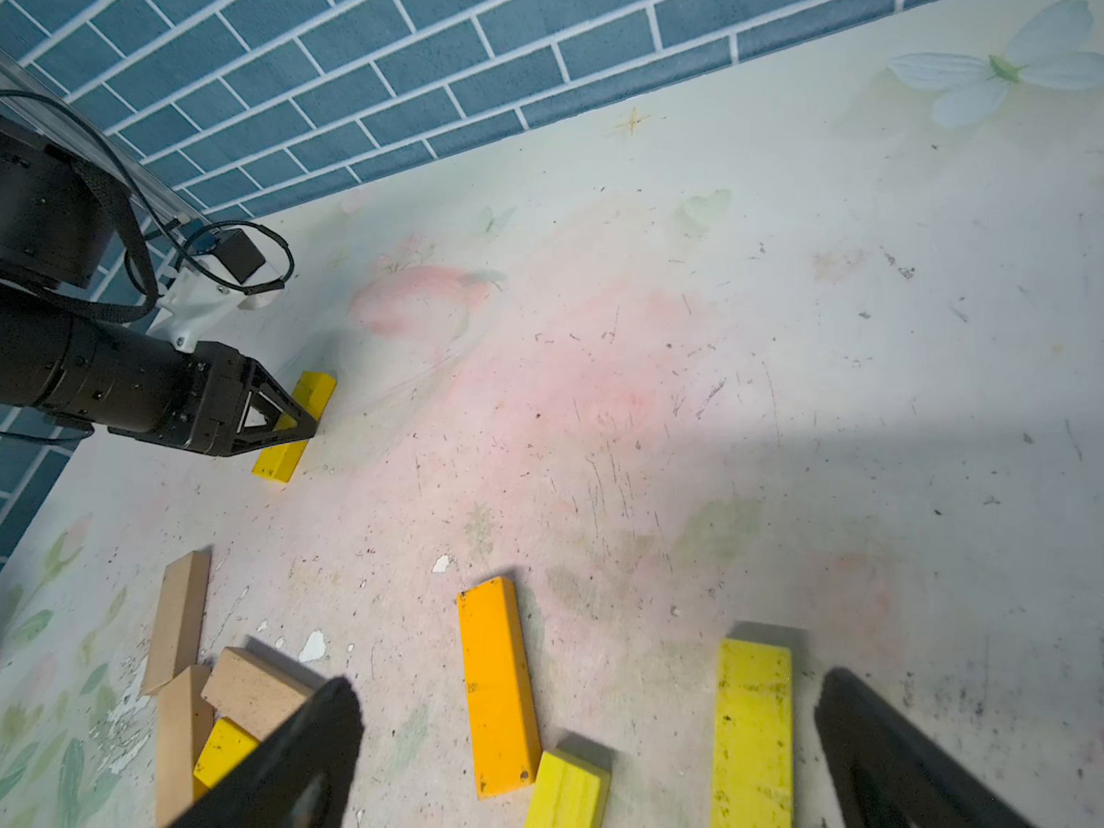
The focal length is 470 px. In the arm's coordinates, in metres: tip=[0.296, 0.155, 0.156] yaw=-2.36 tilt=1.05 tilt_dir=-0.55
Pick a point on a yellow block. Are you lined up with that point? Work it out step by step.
Yellow block: pixel (750, 773)
Going straight down, the gripper lands at: (706, 711)
Error right in the picture ≈ 0.016 m
Error up in the picture ≈ -0.020 m
Picture right, in the arm's axes = (cos(yaw), sin(yaw)) = (cos(-2.36), sin(-2.36)) = (-0.710, -0.704)
Picture up, in the arm's axes = (-sin(yaw), cos(yaw)) = (0.704, -0.710)
Move = error right · picture right + error up · picture up = 0.016 · (-0.710, -0.704) + (-0.020) · (0.704, -0.710) = (-0.025, 0.003) m
Target = tip + move = (0.296, 0.155) + (-0.025, 0.003) = (0.271, 0.158) m
Distance to move = √((-0.025)² + 0.003²) = 0.025 m
Lined up (within 0.02 m)? 0.025 ≥ 0.02, so no
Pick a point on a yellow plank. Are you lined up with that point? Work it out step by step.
Yellow plank: pixel (572, 782)
Going straight down, the gripper lands at: (706, 711)
Error right in the picture ≈ -0.059 m
Error up in the picture ≈ -0.026 m
Picture right, in the arm's axes = (cos(yaw), sin(yaw)) = (cos(-2.36), sin(-2.36)) = (-0.710, -0.704)
Picture up, in the arm's axes = (-sin(yaw), cos(yaw)) = (0.704, -0.710)
Move = error right · picture right + error up · picture up = -0.059 · (-0.710, -0.704) + (-0.026) · (0.704, -0.710) = (0.024, 0.060) m
Target = tip + move = (0.296, 0.155) + (0.024, 0.060) = (0.320, 0.215) m
Distance to move = √(0.024² + 0.060²) = 0.065 m
Lined up (within 0.02 m)? 0.065 ≥ 0.02, so no
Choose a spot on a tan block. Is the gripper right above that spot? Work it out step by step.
Tan block: pixel (253, 694)
Going straight down, the gripper lands at: (706, 711)
Error right in the picture ≈ -0.272 m
Error up in the picture ≈ 0.007 m
Picture right, in the arm's axes = (cos(yaw), sin(yaw)) = (cos(-2.36), sin(-2.36)) = (-0.710, -0.704)
Picture up, in the arm's axes = (-sin(yaw), cos(yaw)) = (0.704, -0.710)
Move = error right · picture right + error up · picture up = -0.272 · (-0.710, -0.704) + 0.007 · (0.704, -0.710) = (0.198, 0.187) m
Target = tip + move = (0.296, 0.155) + (0.198, 0.187) = (0.494, 0.342) m
Distance to move = √(0.198² + 0.187²) = 0.272 m
Lined up (within 0.02 m)? 0.272 ≥ 0.02, so no
